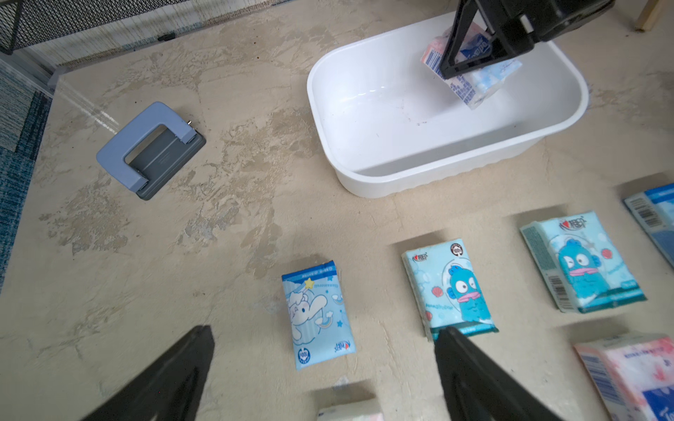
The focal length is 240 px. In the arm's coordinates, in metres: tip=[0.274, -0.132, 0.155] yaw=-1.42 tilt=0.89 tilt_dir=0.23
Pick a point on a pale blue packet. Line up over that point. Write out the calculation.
Pale blue packet: pixel (318, 318)
Spot straight below the gripper: (339, 326)
Gap right in the picture ≈ -0.018 m
Gap up in the picture ≈ 0.007 m
Picture right, in the arm's axes = (cos(yaw), sin(yaw)) = (cos(-1.42), sin(-1.42)) = (0.150, -0.989)
Picture up, in the arm's axes = (-sin(yaw), cos(yaw)) = (0.989, 0.150)
Move = gap right × picture right + gap up × picture up = -0.018 × (0.150, -0.989) + 0.007 × (0.989, 0.150) = (0.004, 0.019) m
Target = tip + move = (0.274, -0.132) + (0.004, 0.019) = (0.278, -0.113) m
Length of the move = √(0.004² + 0.019²) = 0.019 m
Already lined up (within 0.02 m)? 0.019 < 0.02, so yes
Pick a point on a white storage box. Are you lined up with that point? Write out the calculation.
White storage box: pixel (401, 178)
Spot straight below the gripper: (339, 326)
Gap right in the picture ≈ 0.056 m
Gap up in the picture ≈ 0.108 m
Picture right, in the arm's axes = (cos(yaw), sin(yaw)) = (cos(-1.42), sin(-1.42)) = (0.150, -0.989)
Picture up, in the arm's axes = (-sin(yaw), cos(yaw)) = (0.989, 0.150)
Move = gap right × picture right + gap up × picture up = 0.056 × (0.150, -0.989) + 0.108 × (0.989, 0.150) = (0.115, -0.039) m
Target = tip + move = (0.274, -0.132) + (0.115, -0.039) = (0.389, -0.171) m
Length of the move = √(0.115² + (-0.039)²) = 0.121 m
Lined up (within 0.02 m)? 0.121 ≥ 0.02, so no
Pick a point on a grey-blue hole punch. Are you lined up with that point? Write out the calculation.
Grey-blue hole punch: pixel (152, 149)
Spot straight below the gripper: (339, 326)
Gap right in the picture ≈ -0.237 m
Gap up in the picture ≈ 0.191 m
Picture right, in the arm's axes = (cos(yaw), sin(yaw)) = (cos(-1.42), sin(-1.42)) = (0.150, -0.989)
Picture up, in the arm's axes = (-sin(yaw), cos(yaw)) = (0.989, 0.150)
Move = gap right × picture right + gap up × picture up = -0.237 × (0.150, -0.989) + 0.191 × (0.989, 0.150) = (0.153, 0.263) m
Target = tip + move = (0.274, -0.132) + (0.153, 0.263) = (0.427, 0.131) m
Length of the move = √(0.153² + 0.263²) = 0.304 m
Lined up (within 0.02 m)? 0.304 ≥ 0.02, so no
